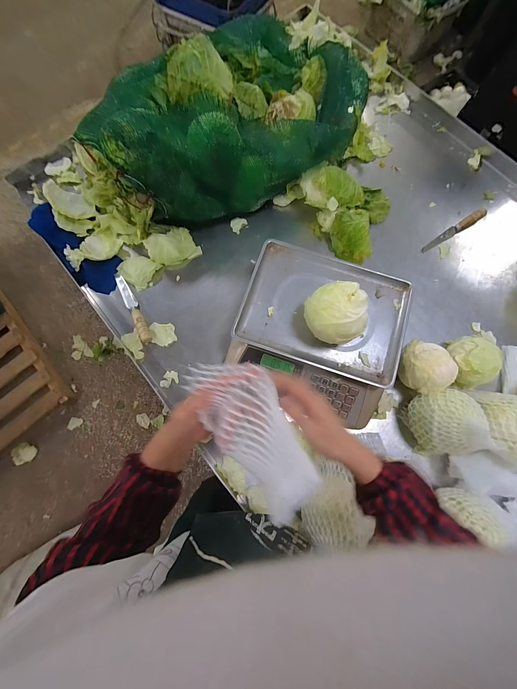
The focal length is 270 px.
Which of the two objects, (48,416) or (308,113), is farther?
(48,416)

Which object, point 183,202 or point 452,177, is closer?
point 183,202

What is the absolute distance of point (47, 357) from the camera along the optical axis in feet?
3.864

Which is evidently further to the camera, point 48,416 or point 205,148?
point 48,416

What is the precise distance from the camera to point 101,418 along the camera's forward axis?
1.206 m

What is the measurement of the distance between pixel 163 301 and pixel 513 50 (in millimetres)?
1496

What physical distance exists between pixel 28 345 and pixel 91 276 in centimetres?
76.6

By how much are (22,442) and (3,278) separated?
747mm

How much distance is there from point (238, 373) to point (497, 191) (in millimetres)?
947

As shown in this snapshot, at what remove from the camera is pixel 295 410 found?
0.339 m

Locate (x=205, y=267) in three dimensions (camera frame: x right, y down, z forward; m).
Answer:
(-0.139, -0.201, 0.700)

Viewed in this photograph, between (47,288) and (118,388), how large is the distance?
0.583m

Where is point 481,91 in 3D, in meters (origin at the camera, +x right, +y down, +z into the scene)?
(0.882, -1.005, 1.066)

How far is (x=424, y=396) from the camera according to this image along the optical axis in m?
0.561

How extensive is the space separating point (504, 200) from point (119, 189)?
1.008m

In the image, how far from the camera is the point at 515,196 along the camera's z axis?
766 mm

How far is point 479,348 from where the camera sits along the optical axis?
0.558 metres

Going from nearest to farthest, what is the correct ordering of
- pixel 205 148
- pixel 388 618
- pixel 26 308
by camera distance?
pixel 388 618 → pixel 205 148 → pixel 26 308

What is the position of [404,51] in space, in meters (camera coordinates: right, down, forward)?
(1.028, -2.054, 1.887)

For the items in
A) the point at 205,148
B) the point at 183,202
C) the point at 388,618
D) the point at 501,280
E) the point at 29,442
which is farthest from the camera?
the point at 29,442

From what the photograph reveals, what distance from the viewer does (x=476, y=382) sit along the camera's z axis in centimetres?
58.0

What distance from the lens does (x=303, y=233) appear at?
721mm

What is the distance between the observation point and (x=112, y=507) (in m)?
0.307
